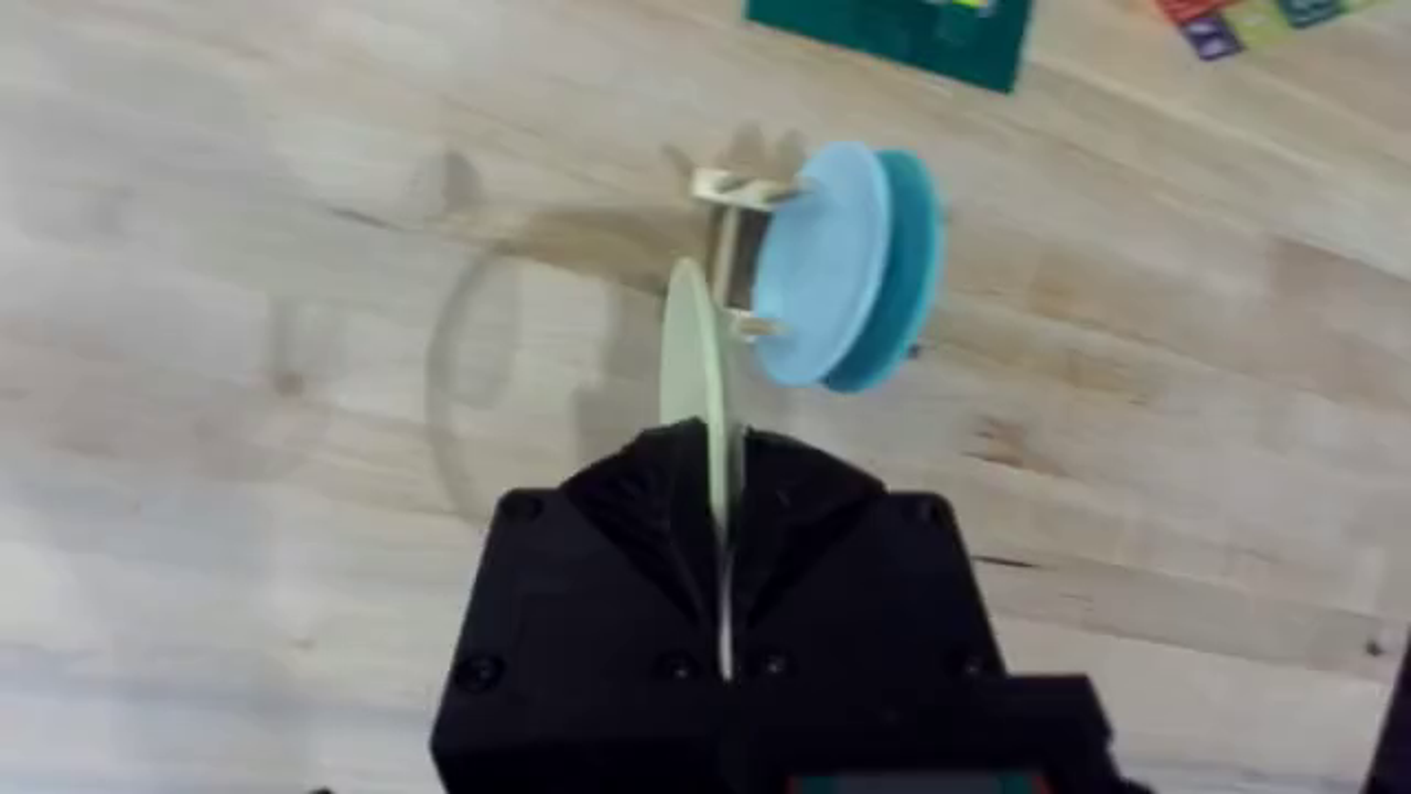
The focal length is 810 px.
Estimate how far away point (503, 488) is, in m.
0.416
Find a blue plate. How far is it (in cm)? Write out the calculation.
Location: (894, 327)
Endpoints: (869, 387), (921, 161)
Size in the image = √((921 - 869)² + (387 - 161)²) = 232 px
True size ≈ 9.9 cm
Distance = focal length · true size / size in the image = 810 · 9.9 / 232 = 34.6 cm
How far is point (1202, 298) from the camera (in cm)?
50.2
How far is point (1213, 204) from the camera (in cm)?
49.6
